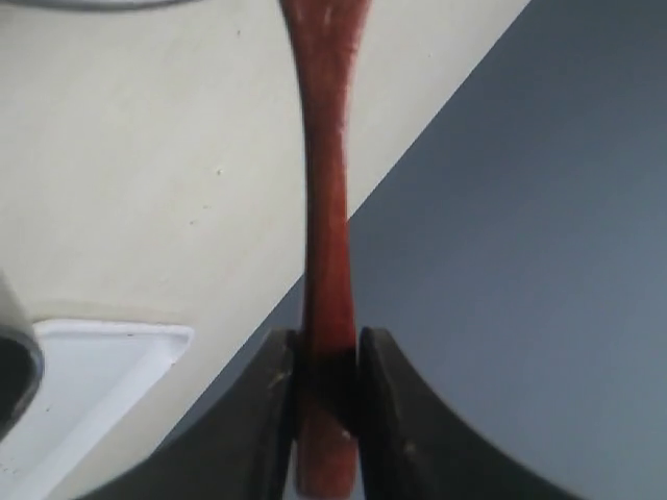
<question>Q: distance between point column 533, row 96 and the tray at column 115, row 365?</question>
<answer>Around 0.411 m, point to point.</answer>
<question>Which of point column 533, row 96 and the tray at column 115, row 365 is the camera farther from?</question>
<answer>Point column 533, row 96.</answer>
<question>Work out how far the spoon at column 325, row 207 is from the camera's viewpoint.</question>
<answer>I'd estimate 0.097 m.</answer>
